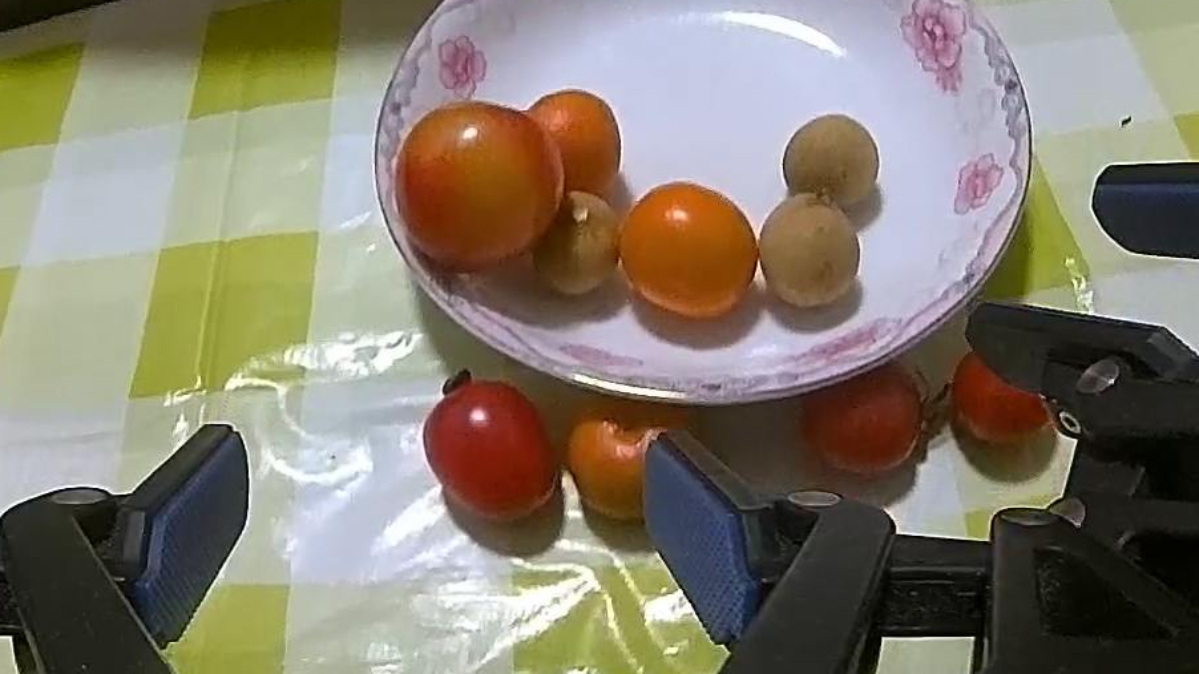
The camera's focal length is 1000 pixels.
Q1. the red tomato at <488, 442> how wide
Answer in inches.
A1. about 1.4 inches

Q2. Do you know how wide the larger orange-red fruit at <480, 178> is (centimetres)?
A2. about 4.2 centimetres

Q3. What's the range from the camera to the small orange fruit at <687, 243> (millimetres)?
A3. about 243 millimetres

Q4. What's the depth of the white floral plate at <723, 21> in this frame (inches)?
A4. about 12.6 inches

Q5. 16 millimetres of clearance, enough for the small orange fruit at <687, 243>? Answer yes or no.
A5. no

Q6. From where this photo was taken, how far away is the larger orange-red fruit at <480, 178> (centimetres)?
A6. about 23.8 centimetres

